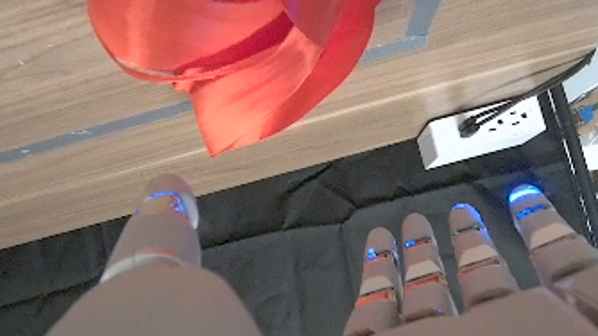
Q1. Of the ribbon seen at (249,9) and the power strip seen at (487,127), which has the smaller depth?
A1. ribbon

Q2. Compute the depth of the spot at (231,100) in camera coordinates. (Unit: millimetres)
A2. 234

Q3. What's farther from the viewpoint: the spot at (265,113) or the spot at (403,147)?
A3. spot at (403,147)

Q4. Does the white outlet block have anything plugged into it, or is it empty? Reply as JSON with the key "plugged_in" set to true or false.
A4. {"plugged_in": true}

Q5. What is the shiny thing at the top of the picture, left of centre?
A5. A red ribbon or piece of satiny fabric

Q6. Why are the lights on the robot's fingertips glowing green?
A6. They're glowing blue, not green.

Q7. Please determine whether the spot at (523,4) is closer to the camera than the spot at (369,177). Answer yes or no.
A7. yes

